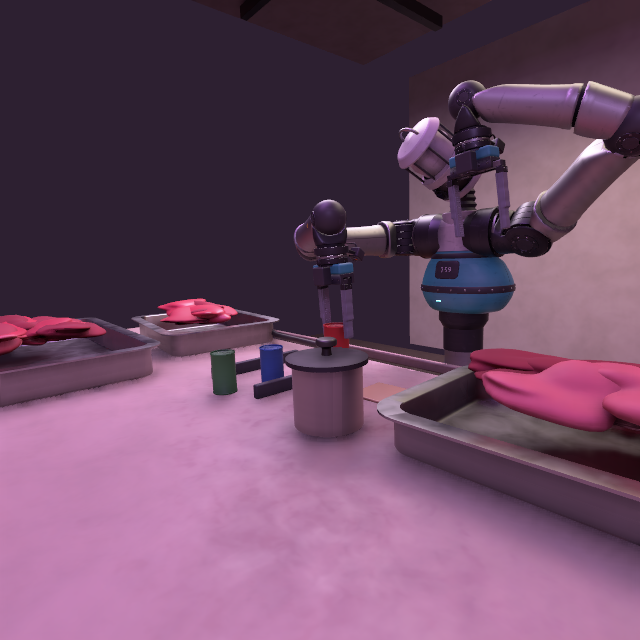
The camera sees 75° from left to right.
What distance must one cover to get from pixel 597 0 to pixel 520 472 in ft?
14.596

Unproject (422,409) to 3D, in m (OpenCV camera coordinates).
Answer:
(0.165, 0.144, 0.671)

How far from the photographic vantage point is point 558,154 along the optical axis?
370.8 centimetres

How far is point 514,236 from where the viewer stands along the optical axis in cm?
92.1

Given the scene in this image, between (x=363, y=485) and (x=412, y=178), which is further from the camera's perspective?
(x=412, y=178)

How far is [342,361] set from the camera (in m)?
0.656

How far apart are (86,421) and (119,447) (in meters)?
0.164

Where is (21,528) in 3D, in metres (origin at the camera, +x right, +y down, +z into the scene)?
(-0.335, 0.234, 0.469)

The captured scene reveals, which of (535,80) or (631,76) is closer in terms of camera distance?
(631,76)

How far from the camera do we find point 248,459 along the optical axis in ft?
1.999

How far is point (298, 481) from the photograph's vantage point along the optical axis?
1.788ft

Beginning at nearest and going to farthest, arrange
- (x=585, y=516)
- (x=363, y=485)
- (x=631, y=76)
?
(x=585, y=516)
(x=363, y=485)
(x=631, y=76)

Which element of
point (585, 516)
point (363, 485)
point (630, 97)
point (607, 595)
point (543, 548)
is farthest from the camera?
point (630, 97)

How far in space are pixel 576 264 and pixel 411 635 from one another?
411.2 centimetres

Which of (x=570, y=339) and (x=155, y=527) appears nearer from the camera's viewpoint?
(x=155, y=527)

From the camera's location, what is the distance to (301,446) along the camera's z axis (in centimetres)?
64.4

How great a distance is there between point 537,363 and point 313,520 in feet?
1.222

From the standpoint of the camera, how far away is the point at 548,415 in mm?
503

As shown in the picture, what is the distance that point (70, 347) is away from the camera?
144.8 cm

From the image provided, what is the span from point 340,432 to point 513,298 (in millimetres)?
4014

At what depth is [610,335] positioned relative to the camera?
358.2 centimetres

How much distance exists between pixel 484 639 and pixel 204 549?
265mm

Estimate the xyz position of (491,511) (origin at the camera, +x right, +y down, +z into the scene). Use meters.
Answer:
(0.192, 0.215, 0.468)
